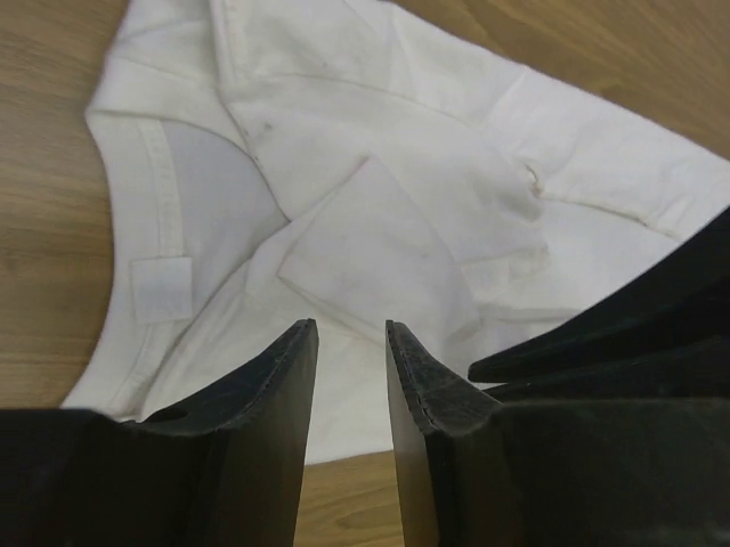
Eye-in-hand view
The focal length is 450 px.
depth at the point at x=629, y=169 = 39.9cm
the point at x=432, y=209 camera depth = 28.4cm
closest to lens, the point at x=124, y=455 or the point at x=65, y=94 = the point at x=124, y=455
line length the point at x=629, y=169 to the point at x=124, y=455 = 45.7cm
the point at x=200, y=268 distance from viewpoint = 22.0cm
